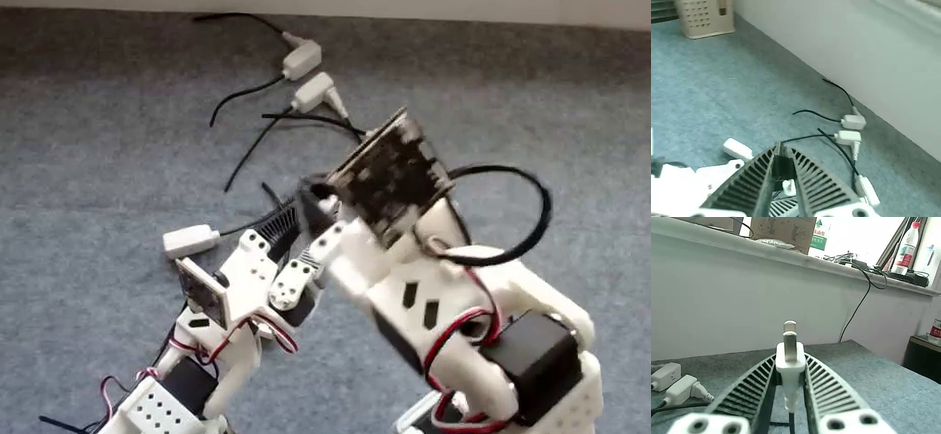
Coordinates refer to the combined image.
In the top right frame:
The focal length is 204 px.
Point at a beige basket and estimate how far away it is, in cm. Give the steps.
Pixel: (705, 18)
Edge pixels: (680, 19), (733, 15)
Apparent size = √((733 − 680)² + (19 − 15)²) = 53 px
Real size ≈ 13.8 cm
Depth = focal length × real size ÷ apparent size = 204 × 13.8 ÷ 53 = 53.1 cm
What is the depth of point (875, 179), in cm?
41.5
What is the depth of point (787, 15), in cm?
57.9
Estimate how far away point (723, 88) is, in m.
0.474
